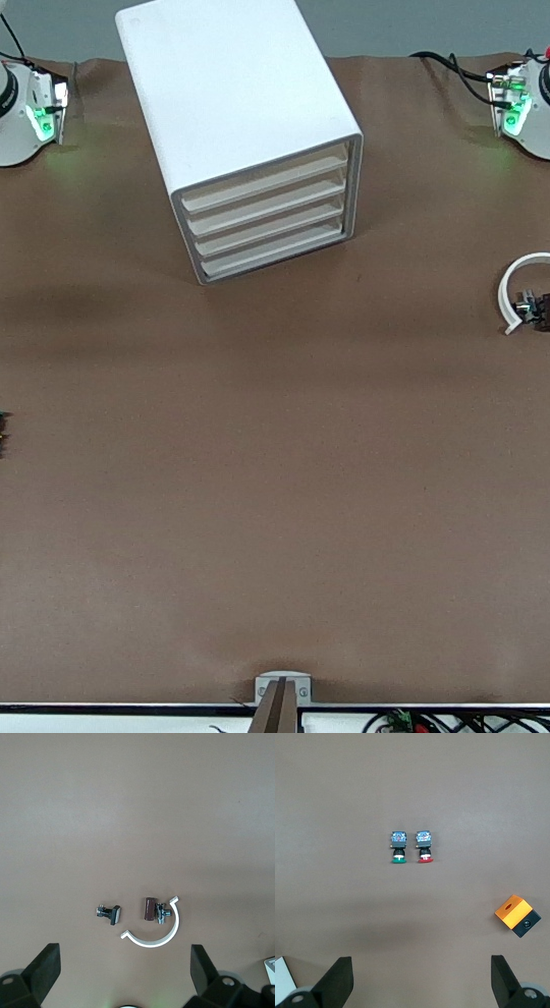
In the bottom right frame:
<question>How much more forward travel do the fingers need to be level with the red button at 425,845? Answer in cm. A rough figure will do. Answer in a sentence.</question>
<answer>For the fingertips to be even with the red button at 425,845, the arm must advance 44 centimeters.</answer>
